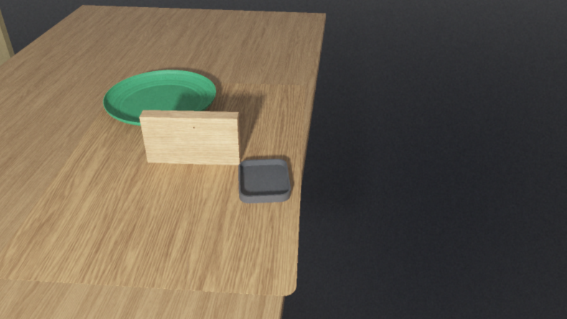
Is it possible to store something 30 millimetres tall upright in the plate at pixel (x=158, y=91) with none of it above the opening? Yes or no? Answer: no
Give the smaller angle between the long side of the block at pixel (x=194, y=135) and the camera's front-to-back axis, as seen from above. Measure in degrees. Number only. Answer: 88
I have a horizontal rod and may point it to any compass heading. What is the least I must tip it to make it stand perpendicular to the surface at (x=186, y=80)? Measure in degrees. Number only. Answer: 69
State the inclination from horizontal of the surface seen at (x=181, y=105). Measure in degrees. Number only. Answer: 0
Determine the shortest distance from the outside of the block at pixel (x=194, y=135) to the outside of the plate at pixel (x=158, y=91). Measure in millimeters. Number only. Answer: 78
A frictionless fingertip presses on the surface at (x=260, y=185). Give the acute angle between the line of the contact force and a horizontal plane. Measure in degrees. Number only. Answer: 90
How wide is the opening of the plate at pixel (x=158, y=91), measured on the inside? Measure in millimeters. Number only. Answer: 242
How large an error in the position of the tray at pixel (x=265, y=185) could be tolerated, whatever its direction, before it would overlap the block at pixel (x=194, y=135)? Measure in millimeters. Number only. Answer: 9
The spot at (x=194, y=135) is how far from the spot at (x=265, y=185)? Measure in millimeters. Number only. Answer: 153
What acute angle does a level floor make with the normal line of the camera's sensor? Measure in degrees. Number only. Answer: 36
